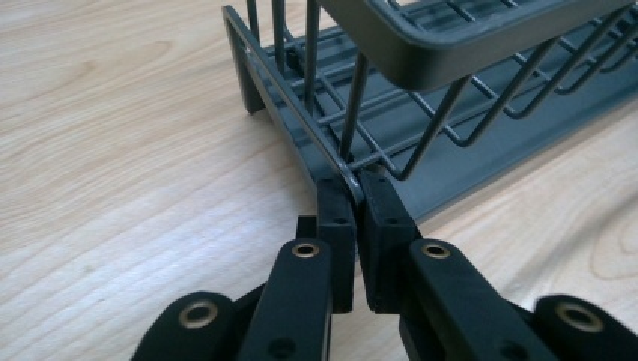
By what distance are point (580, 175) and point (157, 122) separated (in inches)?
8.52

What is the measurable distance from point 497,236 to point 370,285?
9.5cm

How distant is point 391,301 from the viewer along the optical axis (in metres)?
0.078

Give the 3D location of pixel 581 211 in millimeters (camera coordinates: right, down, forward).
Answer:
(126, 15, 155)

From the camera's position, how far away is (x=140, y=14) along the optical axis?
0.203 m

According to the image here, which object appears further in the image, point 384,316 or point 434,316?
point 384,316

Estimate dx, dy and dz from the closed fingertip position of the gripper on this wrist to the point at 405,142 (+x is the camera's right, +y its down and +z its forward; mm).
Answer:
(25, -23, 16)

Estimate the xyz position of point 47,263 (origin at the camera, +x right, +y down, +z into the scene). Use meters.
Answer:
(-0.107, 0.033, 0.127)

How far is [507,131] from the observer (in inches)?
6.38

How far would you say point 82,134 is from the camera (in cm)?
15.7

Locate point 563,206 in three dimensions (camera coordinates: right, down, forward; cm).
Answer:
(11.7, 1.3, 15.6)

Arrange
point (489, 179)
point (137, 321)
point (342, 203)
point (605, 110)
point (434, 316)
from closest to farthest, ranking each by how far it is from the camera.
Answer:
1. point (434, 316)
2. point (342, 203)
3. point (137, 321)
4. point (489, 179)
5. point (605, 110)

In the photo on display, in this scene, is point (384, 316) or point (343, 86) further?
point (343, 86)

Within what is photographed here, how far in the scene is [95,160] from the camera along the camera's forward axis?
151mm

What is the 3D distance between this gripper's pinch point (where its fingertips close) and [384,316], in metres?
0.050

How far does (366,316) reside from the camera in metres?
0.126

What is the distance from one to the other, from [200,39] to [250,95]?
6.5 cm

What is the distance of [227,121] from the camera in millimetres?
168

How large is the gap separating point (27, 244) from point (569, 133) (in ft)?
0.831

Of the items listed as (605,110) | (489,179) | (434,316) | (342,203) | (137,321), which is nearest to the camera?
(434,316)

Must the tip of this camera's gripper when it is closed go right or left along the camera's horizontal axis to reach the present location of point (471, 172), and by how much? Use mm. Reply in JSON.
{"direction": "right", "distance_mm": 58}

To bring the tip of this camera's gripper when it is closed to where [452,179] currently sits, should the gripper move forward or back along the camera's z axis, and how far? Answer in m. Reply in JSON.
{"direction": "forward", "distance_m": 0.027}

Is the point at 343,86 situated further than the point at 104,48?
No

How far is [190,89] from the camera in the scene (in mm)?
176

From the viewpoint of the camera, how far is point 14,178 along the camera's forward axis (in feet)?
0.471

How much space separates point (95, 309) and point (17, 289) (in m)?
0.031

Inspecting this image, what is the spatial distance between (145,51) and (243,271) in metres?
0.143
